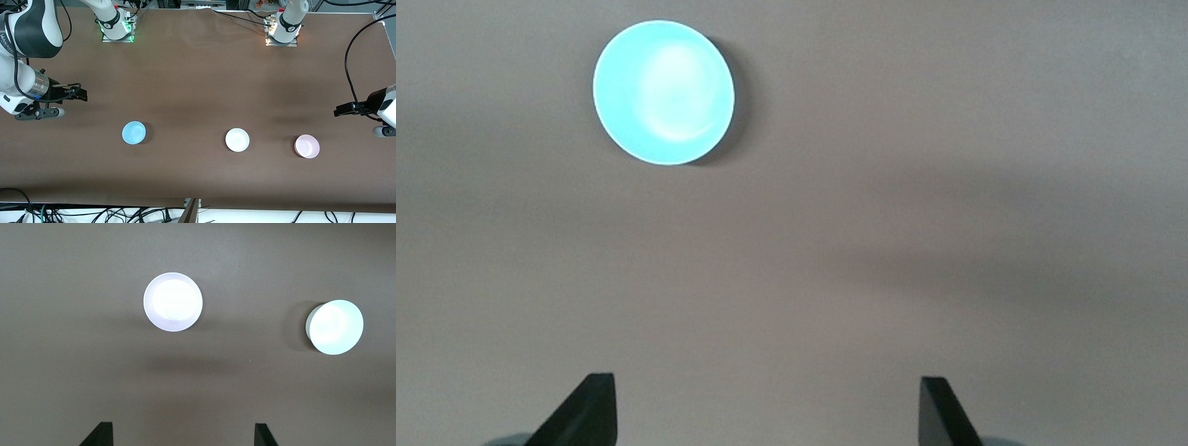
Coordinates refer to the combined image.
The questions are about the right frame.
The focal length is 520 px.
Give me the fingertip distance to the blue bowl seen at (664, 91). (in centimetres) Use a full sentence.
From the fingertips, the distance to the blue bowl seen at (664, 91) comes to 36.3cm.
